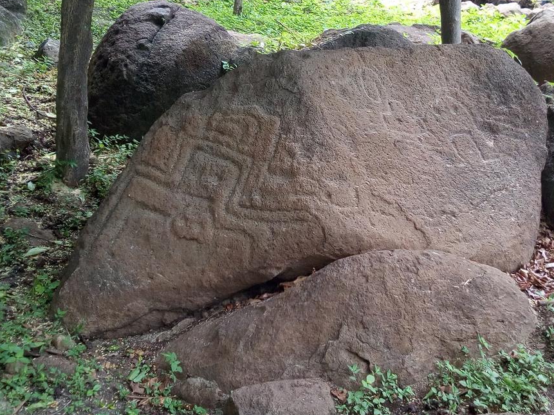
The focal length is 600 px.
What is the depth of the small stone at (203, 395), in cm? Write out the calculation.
Edge pixels: (175, 383), (226, 401)
Physical size ≈ 27.7 cm
Size in pixels = √((226 − 175)² + (401 − 383)²) = 54 px
Distance = focal length × physical size ÷ size in pixels = 600 × 27.7 ÷ 54 = 307.8 cm
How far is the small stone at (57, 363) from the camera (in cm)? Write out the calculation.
Edge pixels: (32, 360), (76, 367)
Physical size ≈ 24.2 cm
Size in pixels = √((76 − 32)² + (367 − 360)²) = 45 px
Distance = focal length × physical size ÷ size in pixels = 600 × 24.2 ÷ 45 = 322.7 cm
